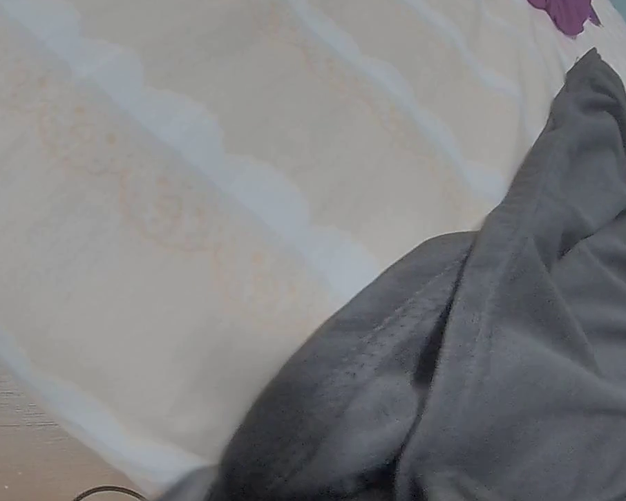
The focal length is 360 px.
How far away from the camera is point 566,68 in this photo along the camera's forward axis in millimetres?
246

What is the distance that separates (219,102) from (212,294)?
54 millimetres

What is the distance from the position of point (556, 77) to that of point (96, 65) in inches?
11.33

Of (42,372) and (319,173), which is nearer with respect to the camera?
(42,372)

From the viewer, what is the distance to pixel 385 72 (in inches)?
5.23

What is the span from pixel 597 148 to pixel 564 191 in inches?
3.35

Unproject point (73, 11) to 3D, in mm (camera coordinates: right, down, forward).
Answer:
(-71, -73, 85)

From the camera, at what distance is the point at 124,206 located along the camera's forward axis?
0.079 metres

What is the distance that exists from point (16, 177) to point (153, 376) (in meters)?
0.058

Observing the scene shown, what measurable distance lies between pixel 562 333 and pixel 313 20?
0.152m

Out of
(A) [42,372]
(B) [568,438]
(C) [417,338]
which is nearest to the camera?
(A) [42,372]

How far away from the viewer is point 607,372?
140 mm

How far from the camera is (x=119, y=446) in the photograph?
0.069 meters

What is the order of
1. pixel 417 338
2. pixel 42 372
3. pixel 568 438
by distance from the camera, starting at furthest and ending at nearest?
pixel 568 438, pixel 417 338, pixel 42 372

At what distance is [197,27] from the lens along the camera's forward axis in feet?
0.332

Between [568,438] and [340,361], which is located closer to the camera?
[340,361]

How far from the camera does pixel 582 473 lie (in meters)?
0.118

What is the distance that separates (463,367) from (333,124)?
83 mm

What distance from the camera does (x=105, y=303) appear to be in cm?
7.3

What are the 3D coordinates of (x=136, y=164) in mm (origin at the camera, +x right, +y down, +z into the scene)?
(-43, -22, 83)

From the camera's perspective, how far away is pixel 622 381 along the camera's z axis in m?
0.144

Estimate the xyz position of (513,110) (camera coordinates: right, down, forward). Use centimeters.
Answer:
(10.6, -7.7, 17.1)
